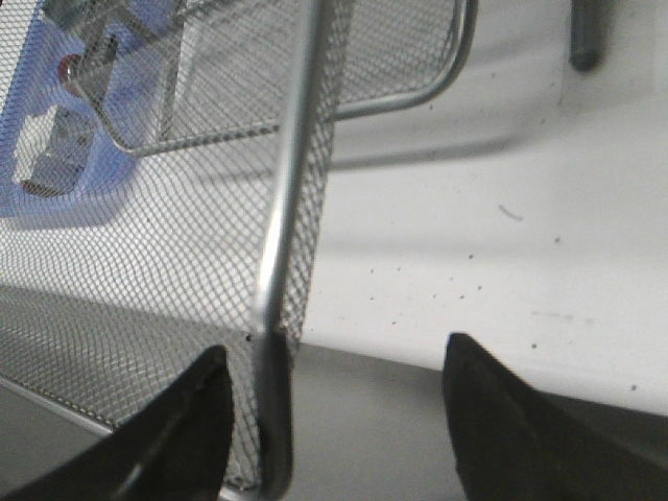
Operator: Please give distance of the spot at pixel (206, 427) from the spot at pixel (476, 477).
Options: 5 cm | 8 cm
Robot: 5 cm
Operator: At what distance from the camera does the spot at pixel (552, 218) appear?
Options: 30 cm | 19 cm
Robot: 19 cm
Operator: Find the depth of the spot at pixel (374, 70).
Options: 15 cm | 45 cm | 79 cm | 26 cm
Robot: 26 cm
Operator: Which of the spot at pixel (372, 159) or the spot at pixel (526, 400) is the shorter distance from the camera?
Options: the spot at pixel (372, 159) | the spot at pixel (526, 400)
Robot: the spot at pixel (526, 400)
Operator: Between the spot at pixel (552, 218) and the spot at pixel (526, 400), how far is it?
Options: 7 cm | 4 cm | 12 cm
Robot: 12 cm
